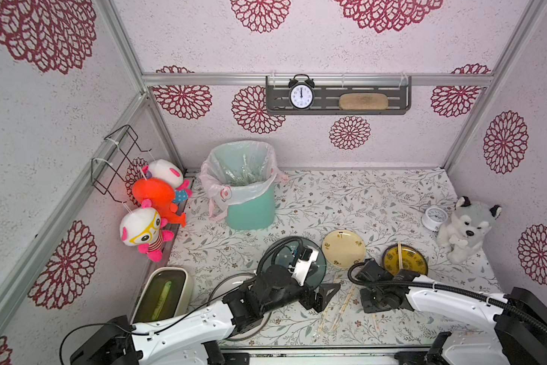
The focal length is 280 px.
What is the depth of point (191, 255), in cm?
97.6
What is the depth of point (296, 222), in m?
1.065
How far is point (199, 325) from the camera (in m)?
0.515
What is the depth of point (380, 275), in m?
0.689
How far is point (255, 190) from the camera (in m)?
0.834
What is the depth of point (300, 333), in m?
0.817
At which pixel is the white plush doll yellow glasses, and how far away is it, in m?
(142, 227), 0.805 m
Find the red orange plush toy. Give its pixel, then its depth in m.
(151, 188), 0.908 m
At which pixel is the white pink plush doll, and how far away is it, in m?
(183, 191), 1.064 m
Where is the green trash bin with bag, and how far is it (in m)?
(238, 182), 1.015 m
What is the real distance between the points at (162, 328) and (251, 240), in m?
0.544
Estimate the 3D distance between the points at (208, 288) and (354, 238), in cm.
52.0
